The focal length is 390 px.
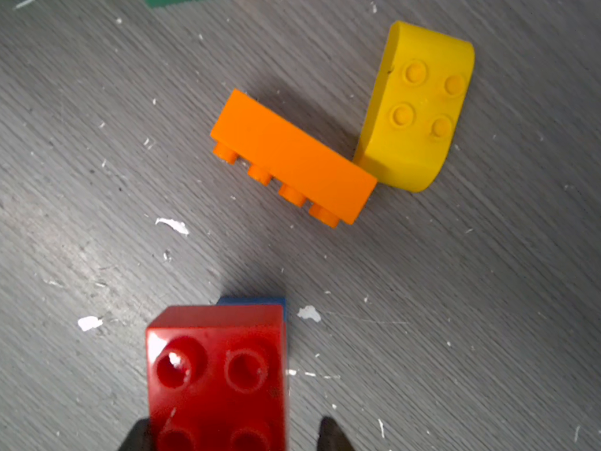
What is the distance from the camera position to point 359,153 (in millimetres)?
171

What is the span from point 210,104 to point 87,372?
0.131m

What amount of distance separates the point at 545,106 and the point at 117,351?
0.220 meters

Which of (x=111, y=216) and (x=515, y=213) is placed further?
(x=515, y=213)

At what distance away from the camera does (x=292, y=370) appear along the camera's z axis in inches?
7.36

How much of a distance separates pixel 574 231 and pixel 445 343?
7.4 centimetres

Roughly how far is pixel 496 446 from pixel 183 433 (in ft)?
0.588

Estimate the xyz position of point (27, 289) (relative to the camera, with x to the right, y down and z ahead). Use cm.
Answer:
(-12.8, 2.8, 16.5)

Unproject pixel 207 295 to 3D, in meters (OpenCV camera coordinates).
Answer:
(-0.045, 0.030, 0.177)

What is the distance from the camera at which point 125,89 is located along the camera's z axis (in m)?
0.161

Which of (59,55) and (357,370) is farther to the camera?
(357,370)

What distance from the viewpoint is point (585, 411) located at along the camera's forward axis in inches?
8.22

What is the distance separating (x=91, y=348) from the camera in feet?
0.567

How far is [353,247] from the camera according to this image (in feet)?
0.603

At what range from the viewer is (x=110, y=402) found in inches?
6.98

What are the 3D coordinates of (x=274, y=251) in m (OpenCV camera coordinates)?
(-0.014, 0.011, 0.179)

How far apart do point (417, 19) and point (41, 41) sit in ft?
0.540

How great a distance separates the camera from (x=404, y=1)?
0.174 metres

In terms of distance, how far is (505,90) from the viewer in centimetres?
18.4

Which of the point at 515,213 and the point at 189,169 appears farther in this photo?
the point at 515,213
